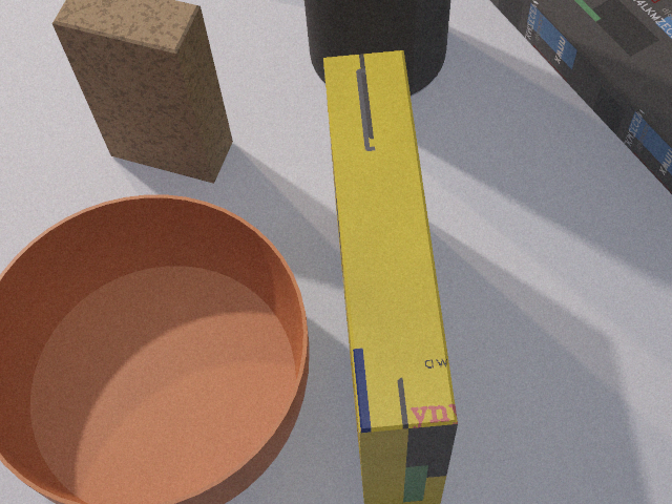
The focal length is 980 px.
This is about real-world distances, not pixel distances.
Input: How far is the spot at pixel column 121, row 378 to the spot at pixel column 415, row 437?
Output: 0.128 m
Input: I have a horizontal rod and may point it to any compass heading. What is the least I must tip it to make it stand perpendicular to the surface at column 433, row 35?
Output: 0°
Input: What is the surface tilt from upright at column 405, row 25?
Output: 0°
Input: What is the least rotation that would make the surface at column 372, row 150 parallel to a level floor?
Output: 0°
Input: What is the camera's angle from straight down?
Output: 28°
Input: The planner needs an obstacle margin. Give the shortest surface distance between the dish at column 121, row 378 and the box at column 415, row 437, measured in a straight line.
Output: 0.012 m
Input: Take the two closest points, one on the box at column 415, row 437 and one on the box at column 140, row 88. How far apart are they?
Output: 0.046 m
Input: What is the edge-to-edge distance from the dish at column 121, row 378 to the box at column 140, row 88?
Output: 0.029 m
